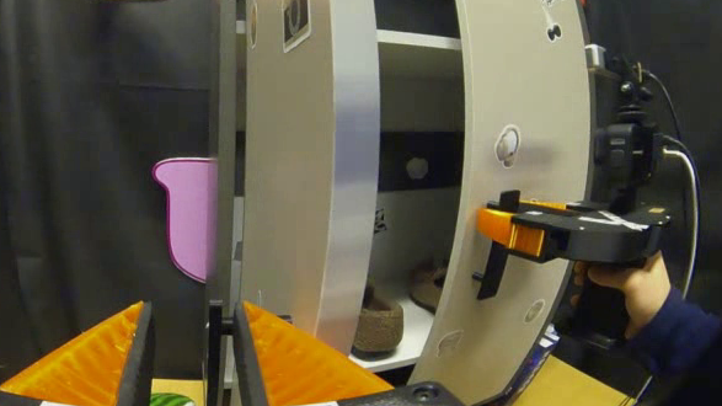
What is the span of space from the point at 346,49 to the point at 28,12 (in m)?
0.70

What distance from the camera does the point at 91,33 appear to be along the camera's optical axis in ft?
1.62

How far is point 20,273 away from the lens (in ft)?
1.67

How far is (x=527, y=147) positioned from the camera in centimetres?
46.0

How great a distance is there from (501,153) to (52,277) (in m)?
0.77

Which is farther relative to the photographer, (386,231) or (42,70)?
(386,231)

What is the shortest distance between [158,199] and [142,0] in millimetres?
423

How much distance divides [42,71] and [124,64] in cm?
15.5

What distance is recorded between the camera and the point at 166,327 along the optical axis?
730mm

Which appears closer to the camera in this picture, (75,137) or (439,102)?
(75,137)

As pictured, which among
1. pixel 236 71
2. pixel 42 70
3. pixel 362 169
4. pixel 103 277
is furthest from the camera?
pixel 103 277

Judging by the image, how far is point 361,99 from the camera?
0.11m

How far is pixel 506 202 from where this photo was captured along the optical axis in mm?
422

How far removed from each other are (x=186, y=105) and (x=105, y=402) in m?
0.65

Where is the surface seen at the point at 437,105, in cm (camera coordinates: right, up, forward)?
(15.2, 19.5, 71.9)

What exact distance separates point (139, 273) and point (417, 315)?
1.708 ft

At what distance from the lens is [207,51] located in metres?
0.60

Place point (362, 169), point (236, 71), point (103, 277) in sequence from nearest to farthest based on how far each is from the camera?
1. point (362, 169)
2. point (236, 71)
3. point (103, 277)

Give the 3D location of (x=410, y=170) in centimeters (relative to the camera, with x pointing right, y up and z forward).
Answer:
(9.2, 6.3, 72.8)

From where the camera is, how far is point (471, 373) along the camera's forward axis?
55.0 cm

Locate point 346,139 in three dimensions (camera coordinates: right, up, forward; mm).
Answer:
(-4, 20, 111)

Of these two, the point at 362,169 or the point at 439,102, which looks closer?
the point at 362,169

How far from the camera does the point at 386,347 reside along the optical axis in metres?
0.50
